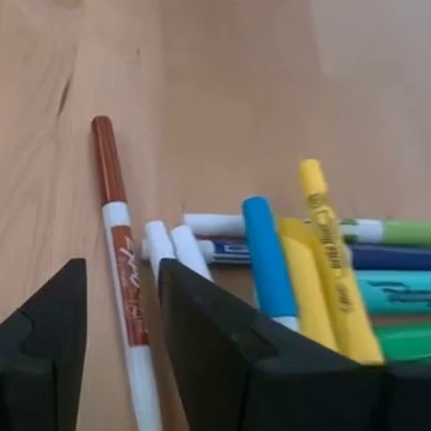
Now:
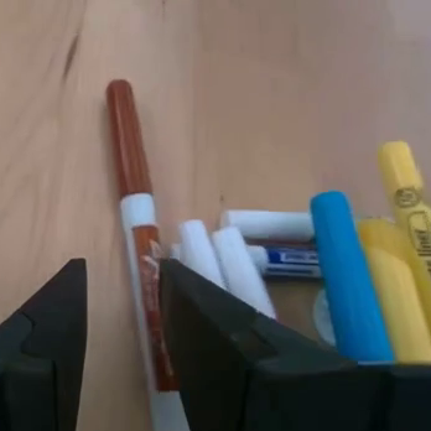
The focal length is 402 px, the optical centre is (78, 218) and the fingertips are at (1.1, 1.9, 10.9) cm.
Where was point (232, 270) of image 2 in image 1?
[185, 259]
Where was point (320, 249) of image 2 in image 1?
[249, 242]
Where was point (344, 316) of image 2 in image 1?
[265, 291]
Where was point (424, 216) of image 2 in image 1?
[326, 213]
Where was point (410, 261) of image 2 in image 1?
[314, 248]
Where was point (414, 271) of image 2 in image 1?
[316, 255]
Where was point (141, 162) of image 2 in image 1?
[118, 178]
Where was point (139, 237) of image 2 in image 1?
[116, 234]
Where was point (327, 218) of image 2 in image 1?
[252, 217]
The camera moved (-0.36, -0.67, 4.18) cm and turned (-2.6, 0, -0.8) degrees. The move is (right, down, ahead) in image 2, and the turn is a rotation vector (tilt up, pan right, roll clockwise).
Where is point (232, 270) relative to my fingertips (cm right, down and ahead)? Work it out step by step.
In image 1: (185, 259)
Lens distortion: small
With the camera's turn undone = (185, 259) rotated by (2.6, 0, 0.8) degrees = (184, 242)
Disparity in x = 184 − 232 = -48 px
Pixels from centre = 184 − 78 = 106 px
Depth = (focal length × move right − pixels from centre × move ahead) / disparity = (402 × (-0.36) − 106 × 4.18) / (-48) = (-144.72 − 443.08) / (-48) = -587.8 / (-48) = 12.2 cm
Right of the camera = (x − centre x) × depth / focal length = (232 − 78) × 12.2 / 402 = 4.7 cm
Down from the camera = (y − centre y) × depth / focal length = (270 − 218) × 12.2 / 402 = 1.6 cm
Offset = (right, down, depth) − fingertips = (4.7, 1.6, 12.2) − (1.1, 1.9, 10.9) = (3.6, -0.3, 1.3) cm
Would closing now pinch that exact spot? maybe
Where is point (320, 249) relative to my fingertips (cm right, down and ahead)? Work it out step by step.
In image 1: (249, 242)
Lens distortion: small
With the camera's turn undone = (249, 242) rotated by (2.6, 0, 0.8) degrees = (248, 226)
Disparity in x = 248 − 320 = -72 px
Pixels from centre = 248 − 78 = 170 px
Depth = (focal length × move right − pixels from centre × move ahead) / disparity = (402 × (-0.36) − 170 × 4.18) / (-72) = (-144.72 − 710.6) / (-72) = -855.32 / (-72) = 11.9 cm
Right of the camera = (x − centre x) × depth / focal length = (320 − 78) × 11.9 / 402 = 7.2 cm
Down from the camera = (y − centre y) × depth / focal length = (249 − 218) × 11.9 / 402 = 0.9 cm
Offset = (right, down, depth) − fingertips = (7.2, 0.9, 11.9) − (1.1, 1.9, 10.9) = (6.1, -1.0, 1.0) cm
Would closing now pinch that exact spot? no
